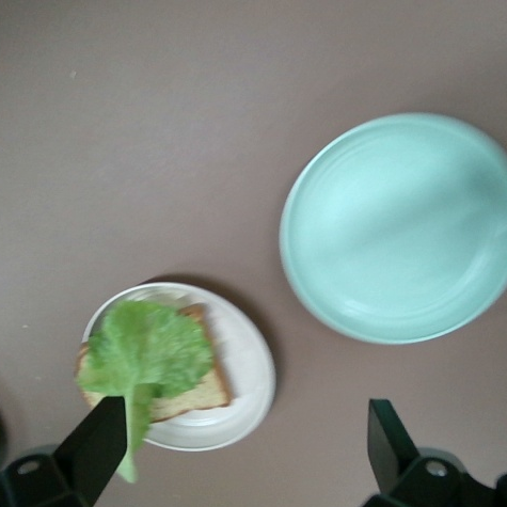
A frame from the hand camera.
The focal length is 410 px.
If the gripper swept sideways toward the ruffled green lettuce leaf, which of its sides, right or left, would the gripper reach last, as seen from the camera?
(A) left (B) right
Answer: (A)
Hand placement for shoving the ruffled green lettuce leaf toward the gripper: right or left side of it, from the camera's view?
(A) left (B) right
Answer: (A)
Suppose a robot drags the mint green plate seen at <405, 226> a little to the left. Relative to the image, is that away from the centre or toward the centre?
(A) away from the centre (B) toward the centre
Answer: (B)
